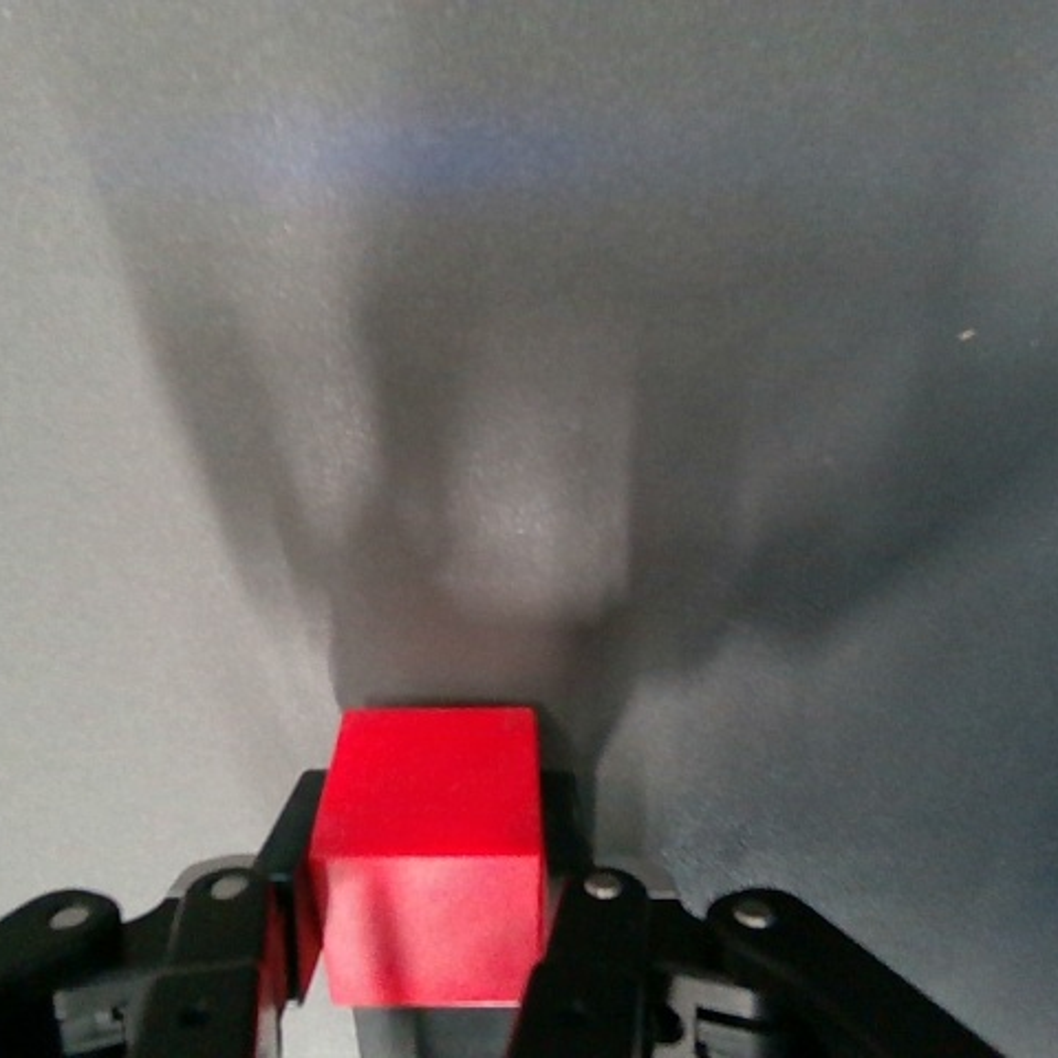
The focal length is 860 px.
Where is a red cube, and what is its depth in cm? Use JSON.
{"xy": [428, 836], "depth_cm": 13.0}
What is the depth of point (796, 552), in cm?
13.8
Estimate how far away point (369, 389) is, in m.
0.13
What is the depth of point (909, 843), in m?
0.17
